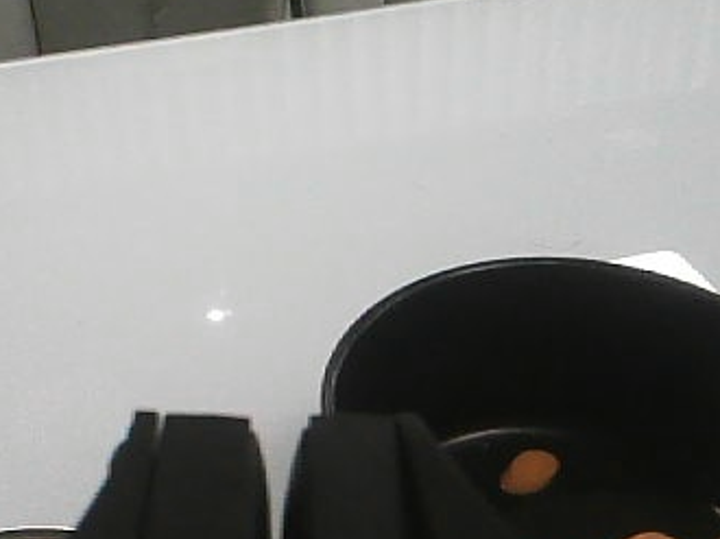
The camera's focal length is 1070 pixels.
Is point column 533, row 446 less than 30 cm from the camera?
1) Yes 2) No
2) No
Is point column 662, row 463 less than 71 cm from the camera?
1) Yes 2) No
1) Yes
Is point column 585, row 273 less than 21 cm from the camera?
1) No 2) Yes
1) No
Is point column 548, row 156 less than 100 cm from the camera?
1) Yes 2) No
1) Yes
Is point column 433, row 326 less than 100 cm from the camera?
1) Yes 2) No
1) Yes
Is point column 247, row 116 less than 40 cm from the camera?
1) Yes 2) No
2) No
